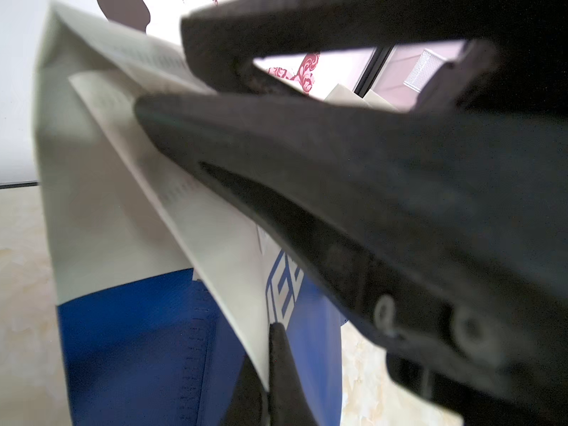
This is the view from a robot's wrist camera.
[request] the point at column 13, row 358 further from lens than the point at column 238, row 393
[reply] Yes.
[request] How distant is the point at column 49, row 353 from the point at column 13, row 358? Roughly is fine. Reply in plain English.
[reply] A straight line from the point at column 13, row 358 to the point at column 49, row 353 would be 3 cm long.
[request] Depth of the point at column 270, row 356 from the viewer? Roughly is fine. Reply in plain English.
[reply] The camera sees the point at column 270, row 356 at a depth of 8 cm.
